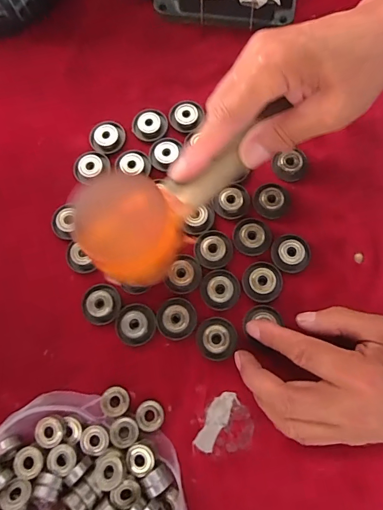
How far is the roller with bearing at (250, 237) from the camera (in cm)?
33.6
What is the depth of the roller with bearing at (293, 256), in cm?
33.2
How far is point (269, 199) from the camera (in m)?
0.34
